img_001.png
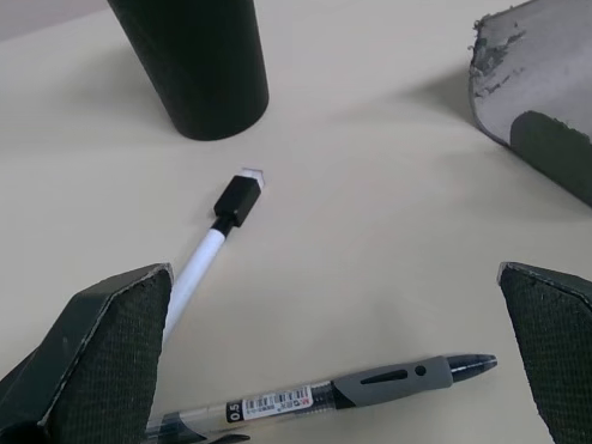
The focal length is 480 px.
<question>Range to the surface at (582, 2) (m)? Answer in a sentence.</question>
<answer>The surface at (582, 2) appears at a camera distance of 0.244 m.</answer>
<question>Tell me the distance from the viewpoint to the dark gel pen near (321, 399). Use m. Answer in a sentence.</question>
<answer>The distance from the camera to the dark gel pen near (321, 399) comes out to 0.159 m.</answer>
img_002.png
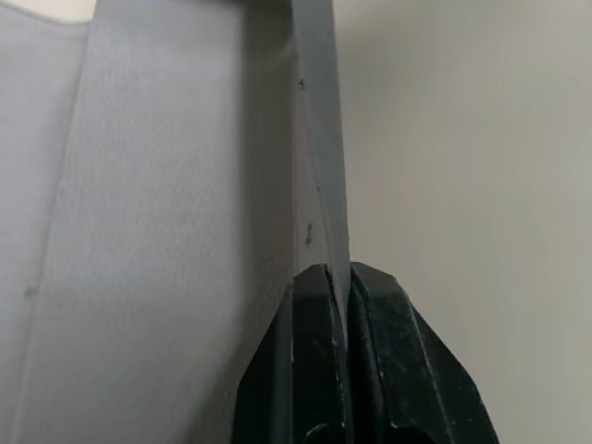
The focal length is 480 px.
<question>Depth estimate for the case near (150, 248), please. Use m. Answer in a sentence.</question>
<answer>The estimated depth of the case near (150, 248) from the camera is 0.107 m.</answer>
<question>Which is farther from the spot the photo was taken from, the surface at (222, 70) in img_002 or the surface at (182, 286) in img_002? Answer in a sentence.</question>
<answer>Comparing the surface at (222, 70) in img_002 with the surface at (182, 286) in img_002, the object at greater depth is the surface at (222, 70) in img_002.</answer>
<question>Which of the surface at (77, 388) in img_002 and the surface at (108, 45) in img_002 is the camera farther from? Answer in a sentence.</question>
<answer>Looking at the surface at (77, 388) in img_002 and the surface at (108, 45) in img_002, the one further back is the surface at (108, 45) in img_002.</answer>
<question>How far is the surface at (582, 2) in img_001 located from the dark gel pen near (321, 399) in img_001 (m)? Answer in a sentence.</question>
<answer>The surface at (582, 2) in img_001 and the dark gel pen near (321, 399) in img_001 are 0.237 m apart.</answer>
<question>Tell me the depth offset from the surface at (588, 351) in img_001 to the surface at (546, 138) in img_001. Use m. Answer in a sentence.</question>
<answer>The front-to-back separation from the surface at (588, 351) in img_001 back to the surface at (546, 138) in img_001 is 0.136 m.</answer>
